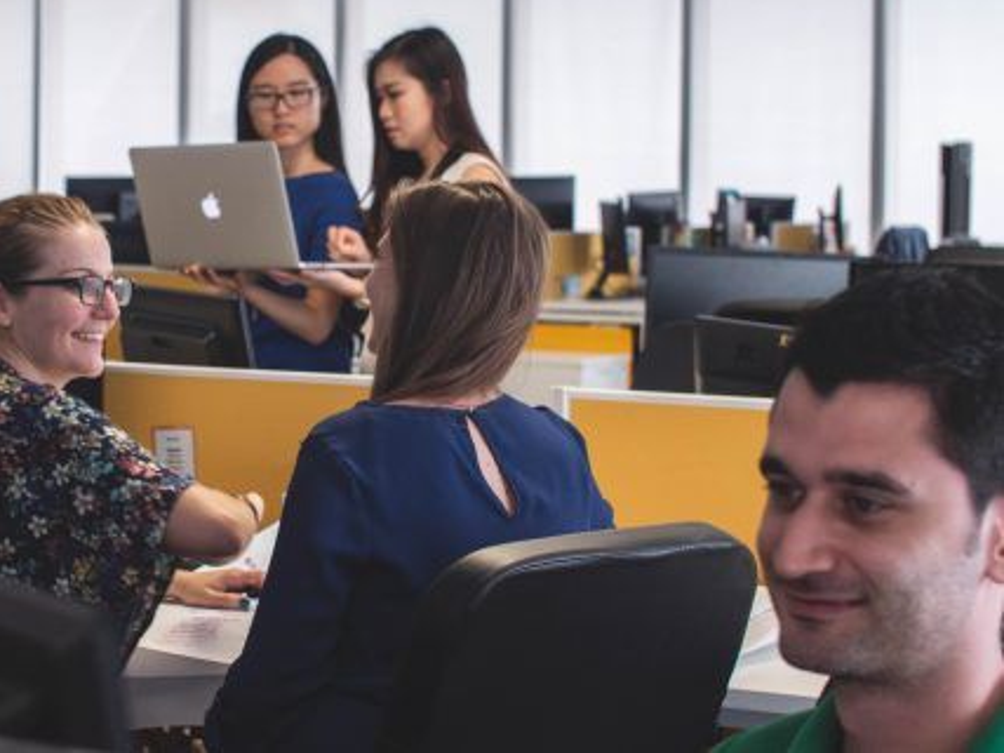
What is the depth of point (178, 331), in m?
3.492
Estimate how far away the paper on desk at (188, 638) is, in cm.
245.6
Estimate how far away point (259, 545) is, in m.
2.831
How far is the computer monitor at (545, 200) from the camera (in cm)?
1001.6
